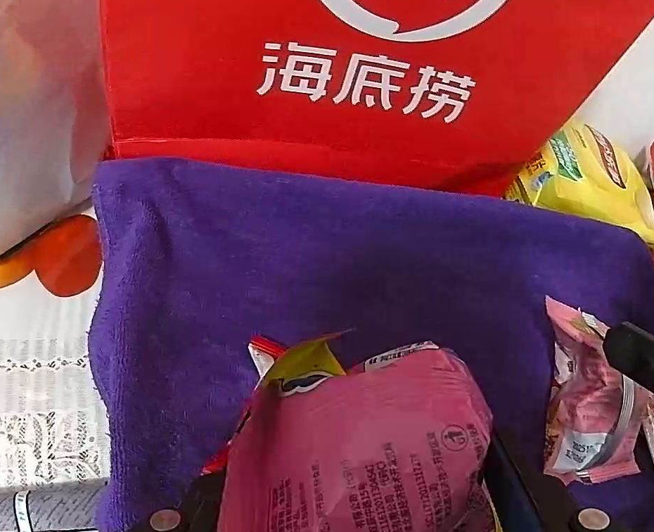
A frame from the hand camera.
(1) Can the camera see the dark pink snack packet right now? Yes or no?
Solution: yes
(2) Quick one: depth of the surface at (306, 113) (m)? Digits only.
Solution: 0.187
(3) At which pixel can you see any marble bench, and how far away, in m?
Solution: not in frame
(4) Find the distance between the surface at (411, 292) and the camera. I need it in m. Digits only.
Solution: 0.219
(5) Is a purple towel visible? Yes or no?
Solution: yes
